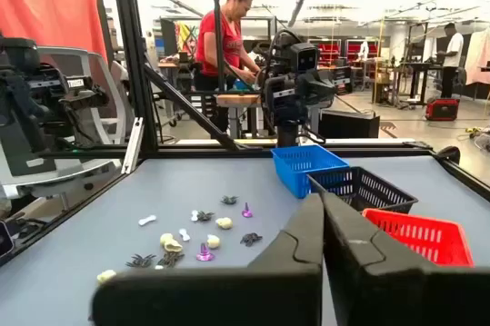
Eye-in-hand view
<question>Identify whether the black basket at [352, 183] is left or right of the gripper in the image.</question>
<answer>Right</answer>
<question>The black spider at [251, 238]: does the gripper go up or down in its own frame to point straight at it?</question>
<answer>Down</answer>
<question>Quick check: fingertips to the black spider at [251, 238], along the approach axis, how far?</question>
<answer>25.5 centimetres</answer>
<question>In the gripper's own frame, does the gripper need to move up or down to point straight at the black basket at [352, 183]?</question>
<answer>Down</answer>
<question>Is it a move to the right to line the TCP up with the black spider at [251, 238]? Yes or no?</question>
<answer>No</answer>
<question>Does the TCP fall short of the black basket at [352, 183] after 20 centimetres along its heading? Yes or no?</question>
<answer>Yes</answer>
